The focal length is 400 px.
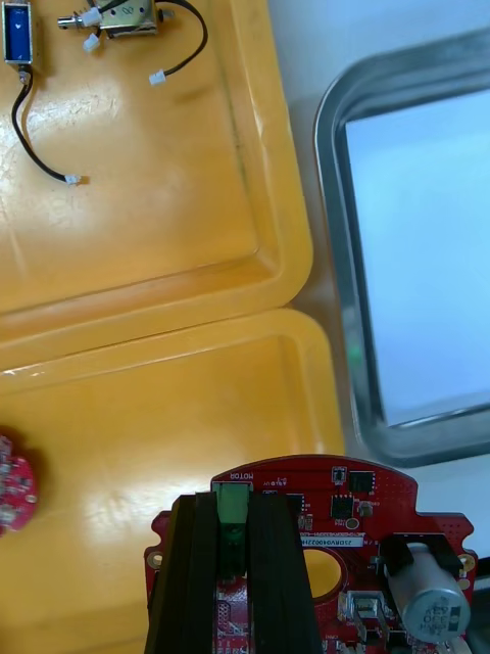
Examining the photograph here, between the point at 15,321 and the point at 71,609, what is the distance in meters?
0.26

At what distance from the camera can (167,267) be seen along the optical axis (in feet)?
0.86

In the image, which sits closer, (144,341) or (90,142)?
(144,341)

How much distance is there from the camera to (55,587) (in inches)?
13.00

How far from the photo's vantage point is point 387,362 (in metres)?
0.28

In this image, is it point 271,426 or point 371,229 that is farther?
point 271,426

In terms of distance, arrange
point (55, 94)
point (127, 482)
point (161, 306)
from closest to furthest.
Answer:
point (161, 306) → point (55, 94) → point (127, 482)

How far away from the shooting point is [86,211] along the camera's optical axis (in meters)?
0.25

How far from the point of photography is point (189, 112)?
237 millimetres

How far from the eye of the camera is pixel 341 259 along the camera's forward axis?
0.24 m

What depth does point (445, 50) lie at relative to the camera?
0.21m

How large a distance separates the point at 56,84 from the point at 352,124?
0.18m

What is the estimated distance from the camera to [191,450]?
30.0 cm

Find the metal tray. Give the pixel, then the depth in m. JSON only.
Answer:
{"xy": [331, 113], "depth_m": 0.215}

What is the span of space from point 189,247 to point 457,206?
0.576 feet

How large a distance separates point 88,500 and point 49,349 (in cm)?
16.1

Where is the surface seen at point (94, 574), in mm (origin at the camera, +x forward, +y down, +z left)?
(328, 213, 117)

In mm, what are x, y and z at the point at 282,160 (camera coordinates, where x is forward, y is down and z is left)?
(185, -72, -22)
